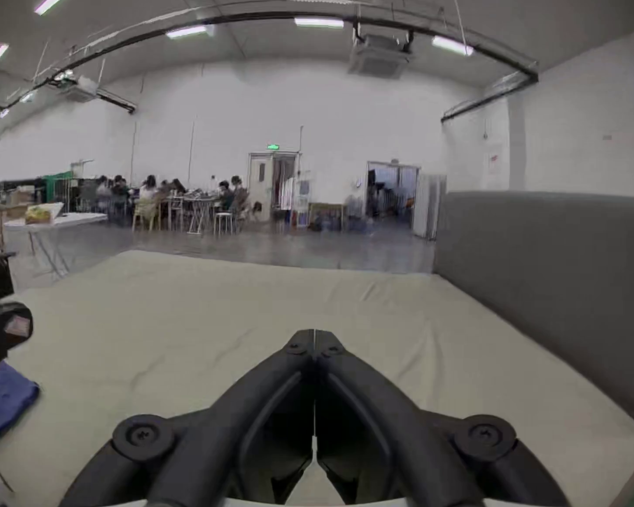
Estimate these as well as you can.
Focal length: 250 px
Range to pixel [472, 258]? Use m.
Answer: That's 1.033 m.
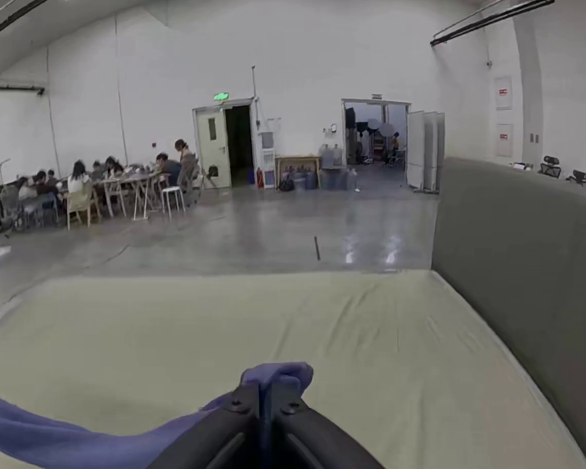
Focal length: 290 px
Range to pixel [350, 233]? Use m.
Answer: That's 3.517 m.
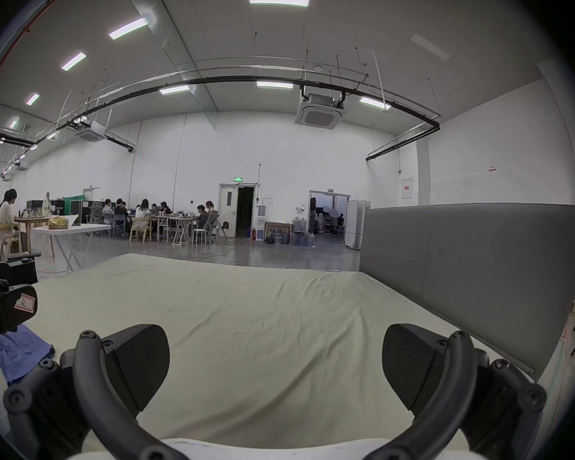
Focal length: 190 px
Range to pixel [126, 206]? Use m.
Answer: That's 6.575 m.
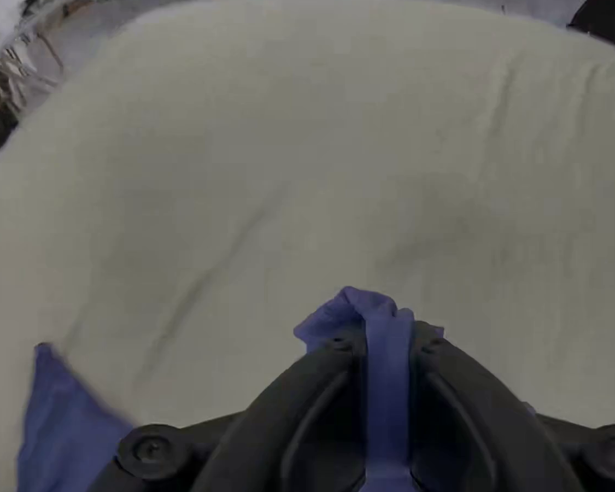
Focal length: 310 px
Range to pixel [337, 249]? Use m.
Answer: That's 0.297 m.
